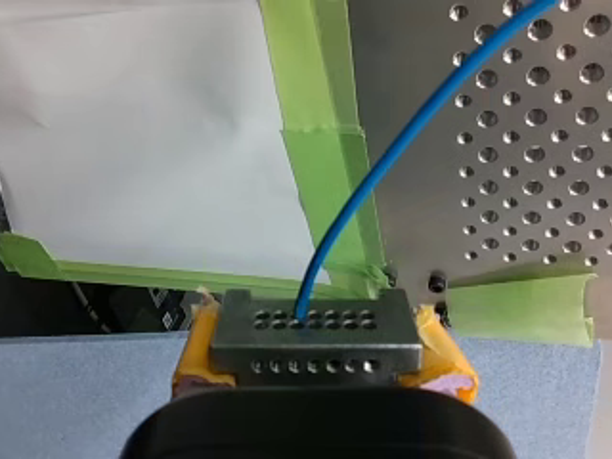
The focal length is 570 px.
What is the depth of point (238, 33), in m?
0.263
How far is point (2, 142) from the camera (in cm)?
40.9
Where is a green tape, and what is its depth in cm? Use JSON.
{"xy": [523, 310], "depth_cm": 32.6}
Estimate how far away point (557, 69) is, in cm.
23.3
